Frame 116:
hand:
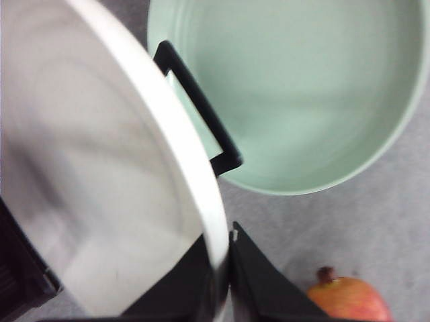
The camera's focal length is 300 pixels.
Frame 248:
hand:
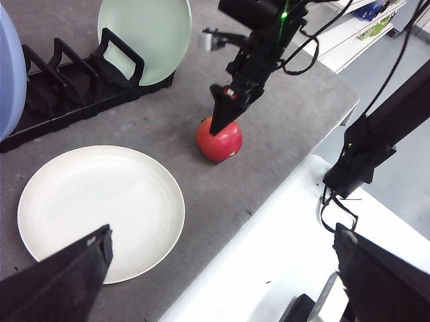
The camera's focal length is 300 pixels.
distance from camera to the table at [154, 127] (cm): 55.3
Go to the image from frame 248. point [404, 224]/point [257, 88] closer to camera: point [257, 88]
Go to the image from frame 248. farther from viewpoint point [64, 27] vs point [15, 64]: point [64, 27]
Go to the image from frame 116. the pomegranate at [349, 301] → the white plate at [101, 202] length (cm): 22.0
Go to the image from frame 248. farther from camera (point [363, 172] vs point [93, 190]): point [363, 172]
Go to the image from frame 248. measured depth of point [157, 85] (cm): 60.4
